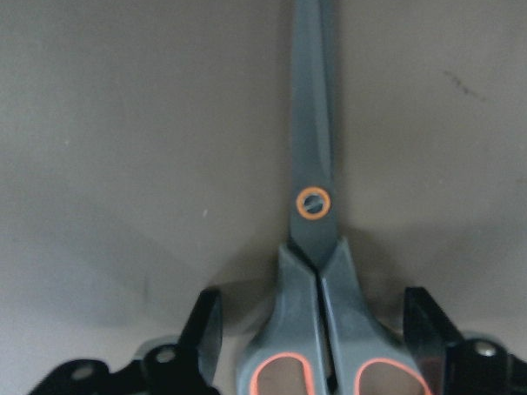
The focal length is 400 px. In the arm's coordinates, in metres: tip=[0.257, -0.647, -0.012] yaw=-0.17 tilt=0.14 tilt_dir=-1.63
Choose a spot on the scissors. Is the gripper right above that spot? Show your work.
Scissors: at (319, 297)
Spot straight below the gripper: (311, 336)
Gap right in the image: about 0.000 m
Gap up in the image: about 0.027 m
Image right, in the arm's axes = (cos(yaw), sin(yaw)) = (cos(-0.17), sin(-0.17)) = (0.986, -0.169)
Image up, in the arm's axes = (-sin(yaw), cos(yaw)) = (0.169, 0.986)
Move = gap right * image right + gap up * image up = 0.000 * (0.986, -0.169) + 0.027 * (0.169, 0.986) = (0.005, 0.027) m
Target = tip + move = (0.257, -0.647) + (0.005, 0.027) = (0.262, -0.620) m
Distance to move = sqrt(0.005^2 + 0.027^2) = 0.027 m
Lined up (within 0.02 m)? 0.027 >= 0.02, so no
